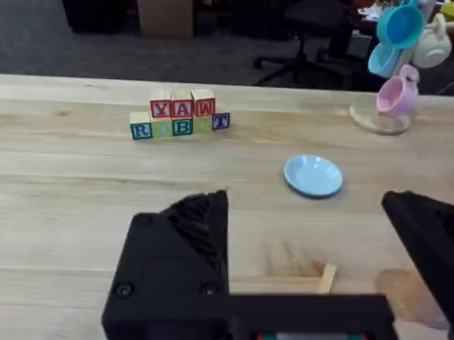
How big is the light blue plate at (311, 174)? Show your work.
Physical span ≈ 7.9 cm
Edges: (284, 176), (341, 176)
Span in pixels = 341 - 284 = 57 px
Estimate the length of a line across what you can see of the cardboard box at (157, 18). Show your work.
Physical span ≈ 45.9 cm
Edges: (139, 18), (192, 18)
Span in pixels = 192 - 139 = 53 px
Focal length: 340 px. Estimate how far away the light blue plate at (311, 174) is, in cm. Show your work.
Depth = focal length · physical span / span in pixels = 340 · 7.9 / 57 = 47.1 cm
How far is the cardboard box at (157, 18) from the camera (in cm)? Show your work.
Depth = focal length · physical span / span in pixels = 340 · 45.9 / 53 = 294.5 cm
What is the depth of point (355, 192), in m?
0.462
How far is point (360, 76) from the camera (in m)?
2.555
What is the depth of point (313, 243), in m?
0.396
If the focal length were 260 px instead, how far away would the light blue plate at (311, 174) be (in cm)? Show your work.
Depth = focal length · physical span / span in pixels = 260 · 7.9 / 57 = 36.0 cm
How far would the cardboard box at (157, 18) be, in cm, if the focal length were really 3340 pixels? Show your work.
Depth = focal length · physical span / span in pixels = 3340 · 45.9 / 53 = 2892.6 cm
